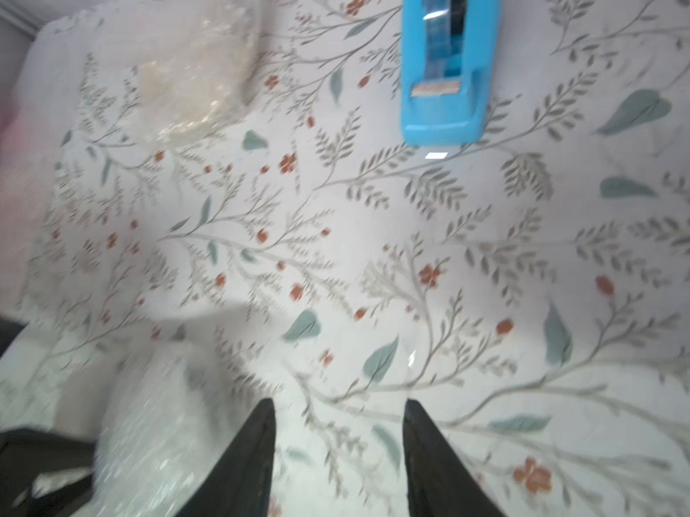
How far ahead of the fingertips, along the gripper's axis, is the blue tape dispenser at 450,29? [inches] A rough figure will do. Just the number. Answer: 5
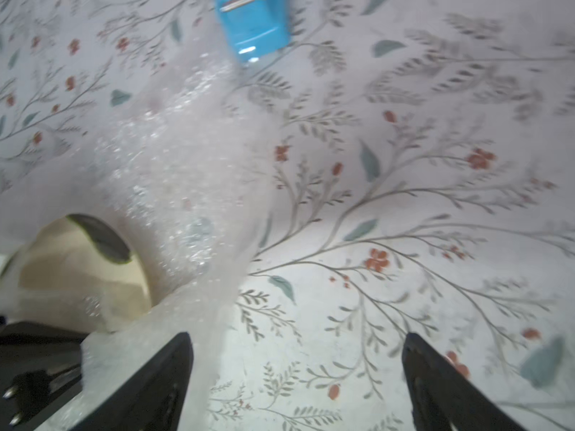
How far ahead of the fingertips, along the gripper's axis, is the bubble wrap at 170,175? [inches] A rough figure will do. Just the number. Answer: 6
